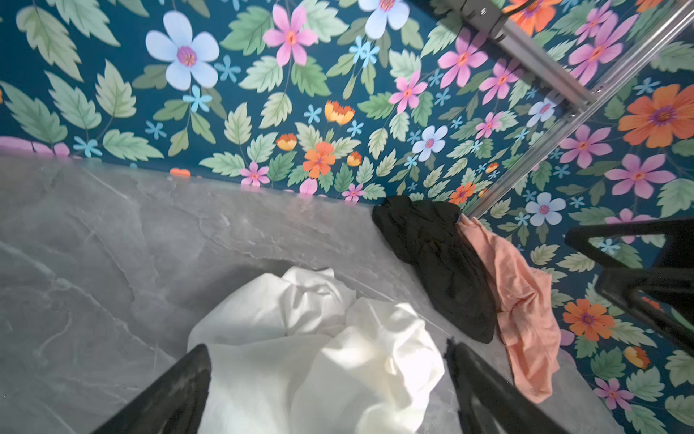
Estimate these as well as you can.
the spot at pixel (281,20) z distance from camera (meters) = 0.342
the spot at pixel (251,420)-the spot at pixel (298,300) closer to camera = spot at pixel (251,420)
the spot at pixel (202,396) depth (from camera) (meters) = 0.082
depth reading for the spot at pixel (488,262) (meters) = 0.584
the spot at pixel (574,328) minus the spot at pixel (418,73) depth (meters) = 0.152
